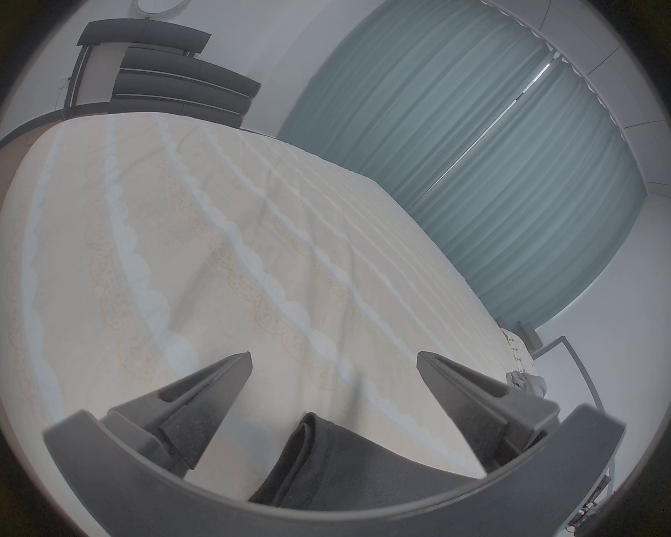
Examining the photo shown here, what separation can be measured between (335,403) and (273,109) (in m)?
2.213

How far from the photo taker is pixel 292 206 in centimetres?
22.7

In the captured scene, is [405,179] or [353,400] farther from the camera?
[405,179]

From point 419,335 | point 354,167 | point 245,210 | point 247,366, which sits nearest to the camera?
point 247,366

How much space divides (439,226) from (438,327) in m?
1.327

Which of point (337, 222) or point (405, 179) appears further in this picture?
point (405, 179)

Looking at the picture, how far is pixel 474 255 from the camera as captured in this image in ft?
4.157

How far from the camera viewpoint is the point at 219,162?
18.7cm

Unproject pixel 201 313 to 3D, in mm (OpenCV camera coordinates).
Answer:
(-77, 25, 88)

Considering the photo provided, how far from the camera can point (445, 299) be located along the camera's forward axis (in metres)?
0.412

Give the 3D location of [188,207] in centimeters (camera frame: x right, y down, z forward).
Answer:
(-12.3, -5.2, 12.1)

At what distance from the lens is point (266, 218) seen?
177 mm

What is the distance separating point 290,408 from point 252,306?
0.221 ft

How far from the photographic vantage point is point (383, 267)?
11.03 inches

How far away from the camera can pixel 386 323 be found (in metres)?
0.194

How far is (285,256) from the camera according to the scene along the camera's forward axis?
6.34 inches

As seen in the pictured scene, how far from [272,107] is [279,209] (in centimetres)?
200.0

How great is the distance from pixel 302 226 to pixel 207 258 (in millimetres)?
121

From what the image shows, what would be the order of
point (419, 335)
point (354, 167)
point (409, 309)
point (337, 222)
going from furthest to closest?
point (354, 167) > point (337, 222) > point (409, 309) > point (419, 335)

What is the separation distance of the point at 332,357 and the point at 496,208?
1660mm

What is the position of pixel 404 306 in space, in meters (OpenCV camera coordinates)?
(0.098, 0.053, 0.245)

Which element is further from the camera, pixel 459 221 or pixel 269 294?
pixel 459 221

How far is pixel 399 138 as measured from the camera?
1236 millimetres
